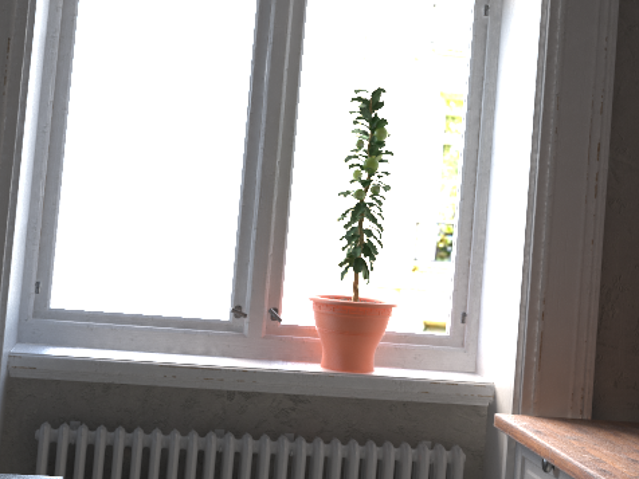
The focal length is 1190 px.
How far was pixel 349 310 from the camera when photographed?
10.9ft

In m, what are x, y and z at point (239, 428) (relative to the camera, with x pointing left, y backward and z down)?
(0.22, -3.36, 0.52)

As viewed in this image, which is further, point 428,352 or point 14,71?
point 428,352

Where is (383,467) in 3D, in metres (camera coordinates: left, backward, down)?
(-0.18, -3.36, 0.63)

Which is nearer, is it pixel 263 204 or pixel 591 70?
pixel 591 70

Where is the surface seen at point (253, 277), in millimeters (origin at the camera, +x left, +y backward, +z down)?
(195, -3499, 108)

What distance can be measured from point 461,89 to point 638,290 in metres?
4.11

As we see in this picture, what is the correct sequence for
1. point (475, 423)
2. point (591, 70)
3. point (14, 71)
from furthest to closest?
1. point (475, 423)
2. point (591, 70)
3. point (14, 71)

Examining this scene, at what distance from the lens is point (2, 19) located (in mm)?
2977

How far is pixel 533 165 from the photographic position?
10.6 feet

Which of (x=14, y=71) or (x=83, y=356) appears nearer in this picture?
(x=14, y=71)

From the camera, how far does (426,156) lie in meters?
7.24

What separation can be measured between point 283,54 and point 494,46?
646mm

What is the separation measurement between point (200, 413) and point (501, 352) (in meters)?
0.85

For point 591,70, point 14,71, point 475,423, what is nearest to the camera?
point 14,71

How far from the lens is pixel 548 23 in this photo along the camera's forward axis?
3202mm

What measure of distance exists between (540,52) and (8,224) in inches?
58.4

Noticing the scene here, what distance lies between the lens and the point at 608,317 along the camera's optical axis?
3.28m

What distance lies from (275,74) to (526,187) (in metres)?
0.81

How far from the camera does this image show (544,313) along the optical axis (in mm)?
3217

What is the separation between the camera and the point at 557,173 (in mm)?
3214

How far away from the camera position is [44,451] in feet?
10.4

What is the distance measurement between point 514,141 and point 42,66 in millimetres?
1362
